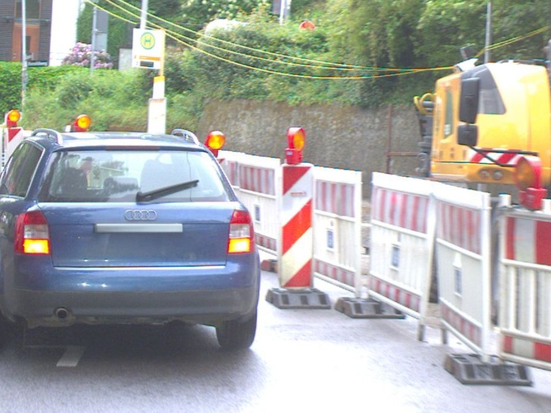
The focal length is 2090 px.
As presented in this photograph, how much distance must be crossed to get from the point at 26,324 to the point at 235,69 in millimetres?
36254

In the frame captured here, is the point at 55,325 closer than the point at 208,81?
Yes

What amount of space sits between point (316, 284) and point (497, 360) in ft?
16.6

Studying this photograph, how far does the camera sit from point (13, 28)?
72830 millimetres

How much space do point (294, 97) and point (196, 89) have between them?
236 inches

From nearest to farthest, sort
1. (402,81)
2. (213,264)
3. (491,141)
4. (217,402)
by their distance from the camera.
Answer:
(217,402) < (213,264) < (491,141) < (402,81)

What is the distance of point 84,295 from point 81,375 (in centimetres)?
56

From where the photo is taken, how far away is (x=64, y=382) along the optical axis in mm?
12153

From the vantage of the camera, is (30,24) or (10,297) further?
(30,24)

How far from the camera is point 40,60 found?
7050 centimetres

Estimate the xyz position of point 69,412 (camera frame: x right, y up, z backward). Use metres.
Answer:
(-1.10, -1.09, -11.13)

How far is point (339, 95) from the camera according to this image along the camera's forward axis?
44.3 metres

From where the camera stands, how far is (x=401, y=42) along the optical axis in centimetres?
4012

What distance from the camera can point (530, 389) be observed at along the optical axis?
40.2ft

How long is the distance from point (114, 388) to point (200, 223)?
1.13 meters

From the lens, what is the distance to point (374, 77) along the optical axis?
138 ft

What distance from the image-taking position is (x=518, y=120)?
19613mm

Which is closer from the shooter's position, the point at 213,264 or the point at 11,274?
the point at 213,264

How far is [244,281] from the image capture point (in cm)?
1248

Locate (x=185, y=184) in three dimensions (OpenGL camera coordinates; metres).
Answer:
(-0.55, 0.13, -12.78)

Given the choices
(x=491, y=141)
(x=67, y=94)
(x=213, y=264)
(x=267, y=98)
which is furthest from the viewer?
(x=67, y=94)

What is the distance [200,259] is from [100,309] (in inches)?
26.1

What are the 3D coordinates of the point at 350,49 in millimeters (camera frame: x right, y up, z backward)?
(1605, 3353, -44753)
